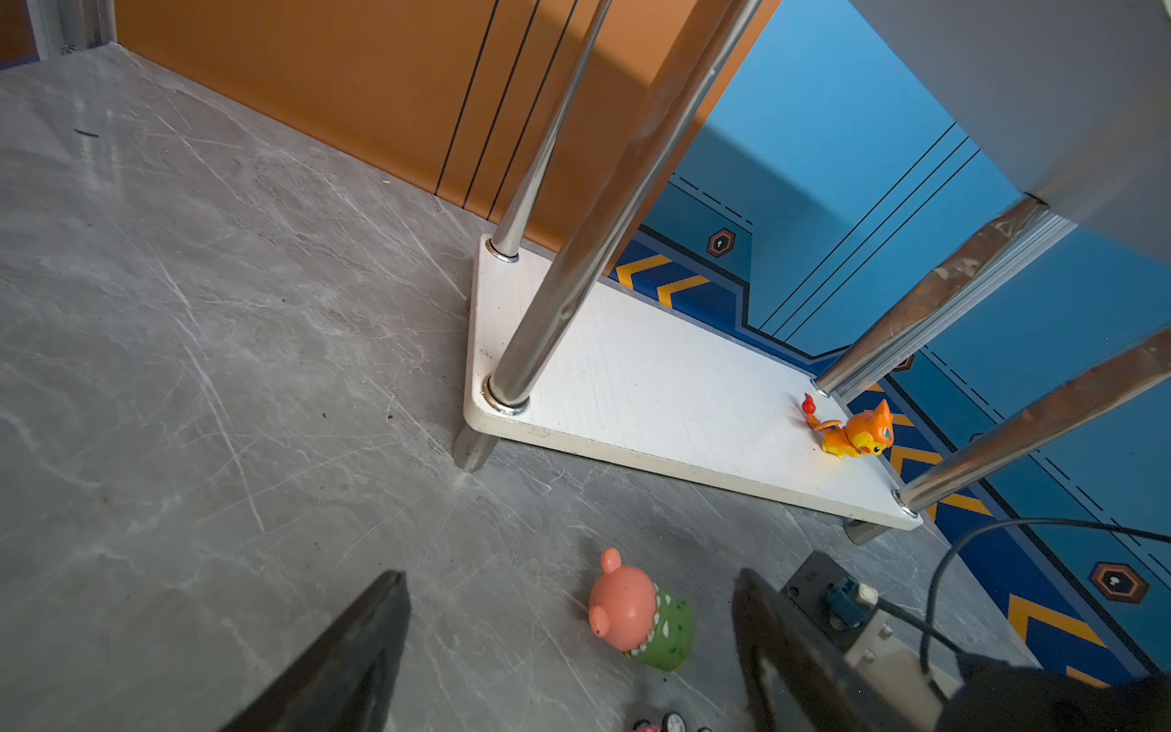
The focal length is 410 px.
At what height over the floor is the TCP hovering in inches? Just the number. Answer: 5.8
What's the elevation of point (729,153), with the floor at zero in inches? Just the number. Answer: 8.2
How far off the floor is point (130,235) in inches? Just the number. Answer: 0.0
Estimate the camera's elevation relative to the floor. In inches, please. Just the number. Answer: 9.3
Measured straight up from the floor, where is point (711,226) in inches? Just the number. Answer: 4.7
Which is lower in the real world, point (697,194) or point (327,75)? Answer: point (327,75)
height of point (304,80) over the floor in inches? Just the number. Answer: 1.5
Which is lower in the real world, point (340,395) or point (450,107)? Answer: point (340,395)
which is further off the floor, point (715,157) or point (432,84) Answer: point (715,157)
